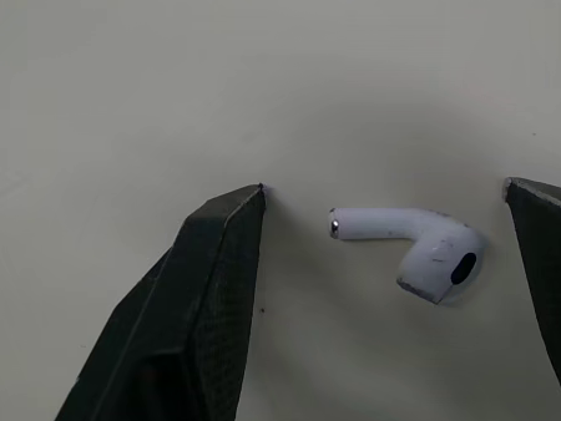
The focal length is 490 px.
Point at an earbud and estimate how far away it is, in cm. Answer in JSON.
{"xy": [441, 263], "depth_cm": 9.4}
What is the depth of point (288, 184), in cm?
10.1
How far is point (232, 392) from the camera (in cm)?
7.2
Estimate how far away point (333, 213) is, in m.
0.099
